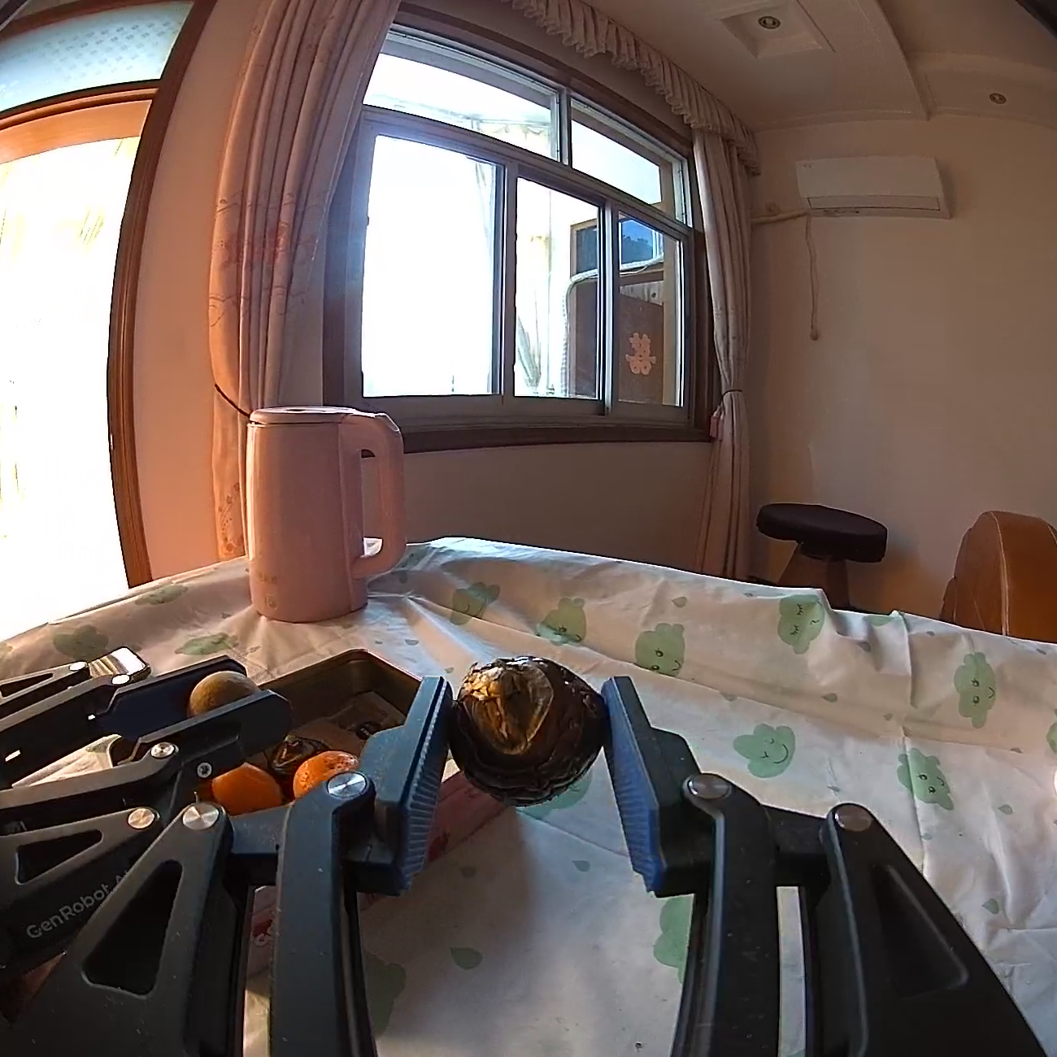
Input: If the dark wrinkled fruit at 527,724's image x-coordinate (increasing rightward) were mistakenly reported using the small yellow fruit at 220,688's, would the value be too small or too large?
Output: Too small
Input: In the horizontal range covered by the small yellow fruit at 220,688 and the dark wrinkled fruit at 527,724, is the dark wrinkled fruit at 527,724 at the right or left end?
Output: Right
